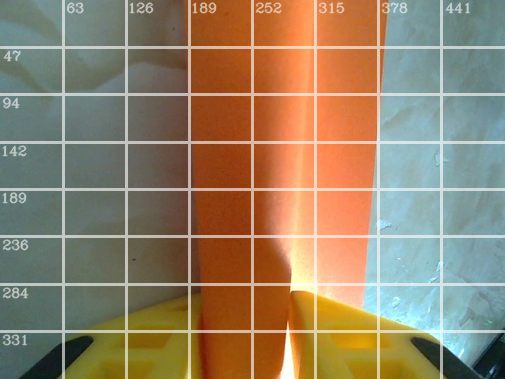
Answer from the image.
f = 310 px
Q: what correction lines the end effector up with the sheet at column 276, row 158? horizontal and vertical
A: 0.5 cm to the right, 5.1 cm up
